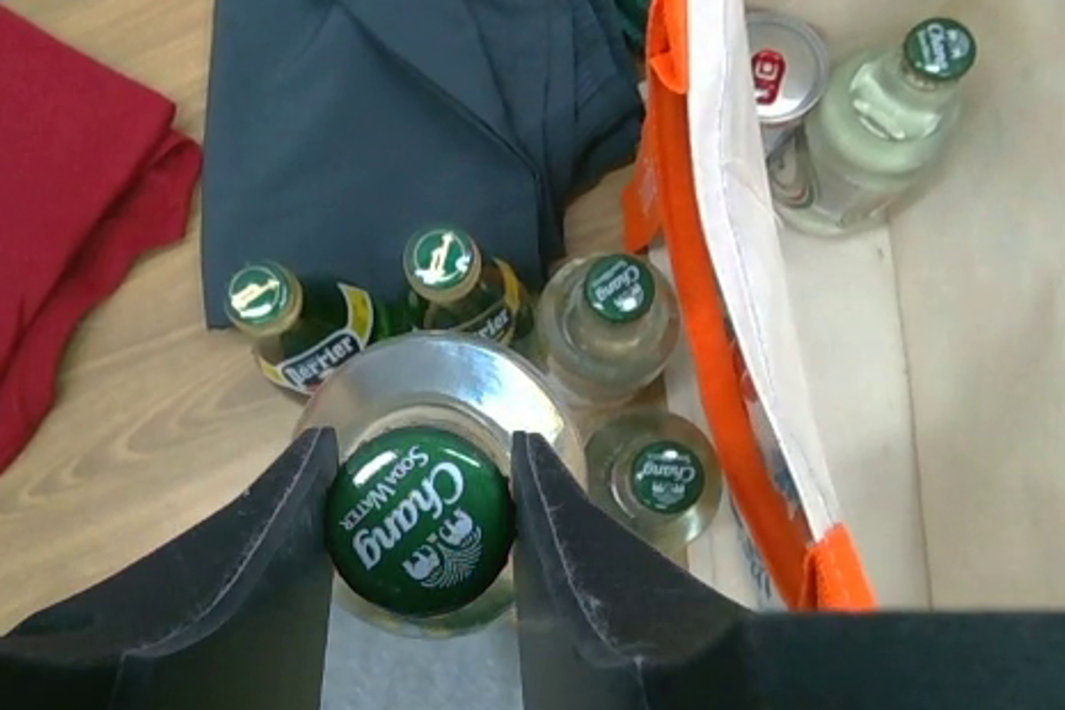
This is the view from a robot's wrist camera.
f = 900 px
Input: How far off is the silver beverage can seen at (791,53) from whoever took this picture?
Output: 0.39 meters
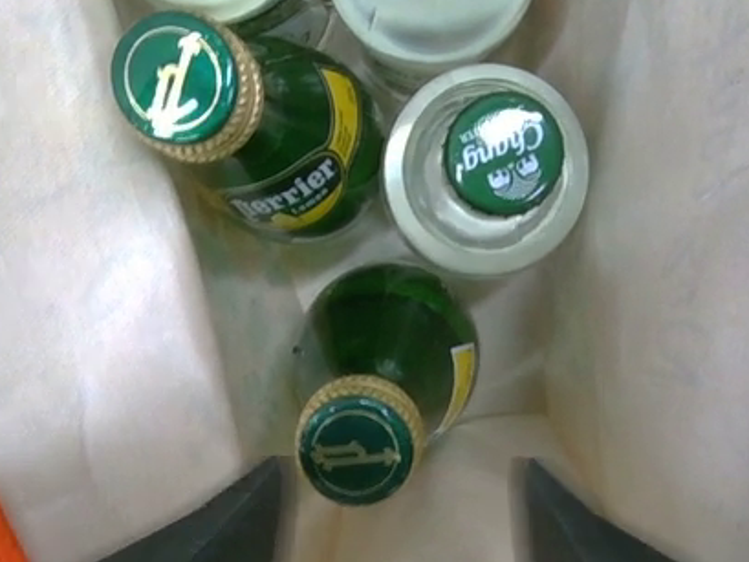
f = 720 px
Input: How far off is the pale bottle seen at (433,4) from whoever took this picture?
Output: 0.20 meters
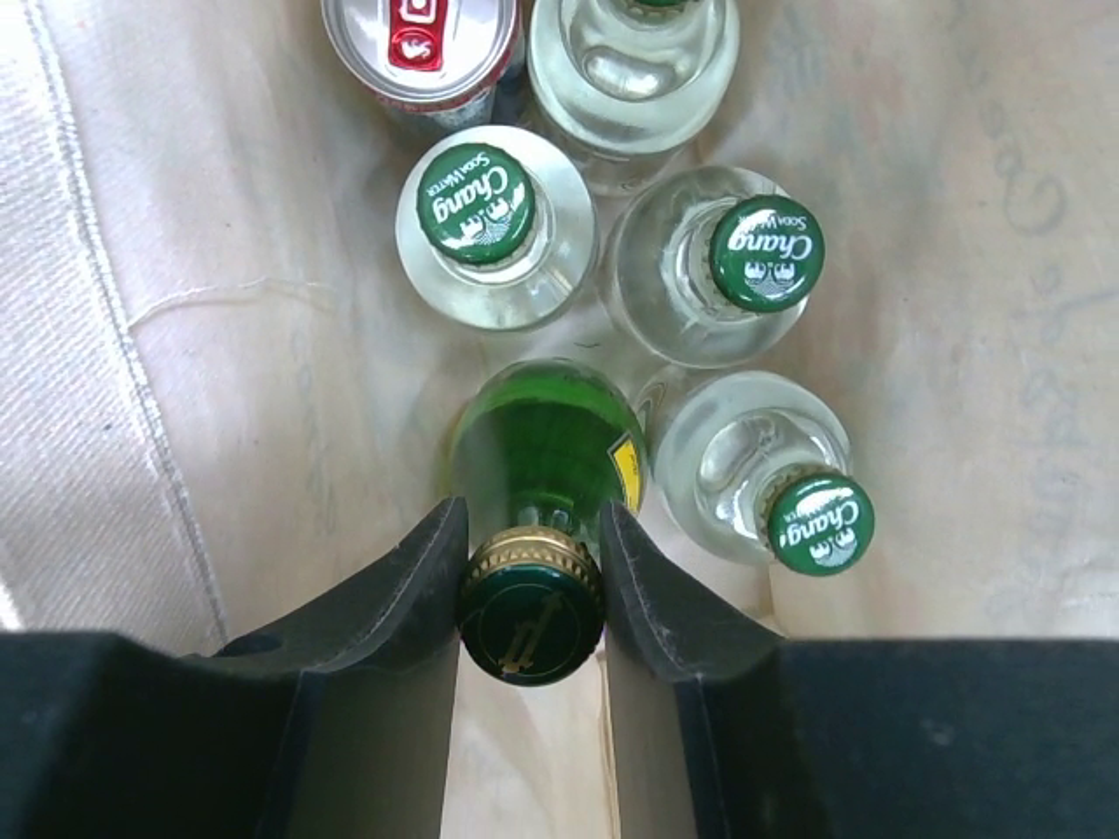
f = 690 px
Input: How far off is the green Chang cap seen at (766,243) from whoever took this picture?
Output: 0.16 meters
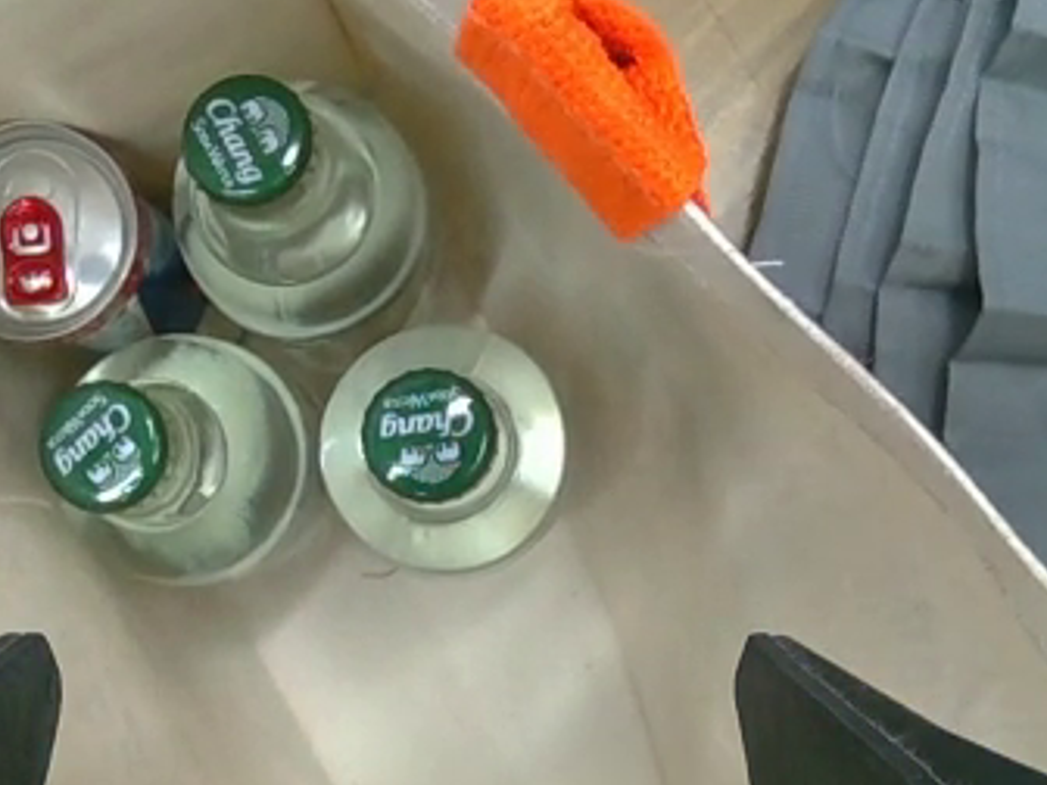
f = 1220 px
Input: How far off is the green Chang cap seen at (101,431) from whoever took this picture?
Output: 0.25 meters
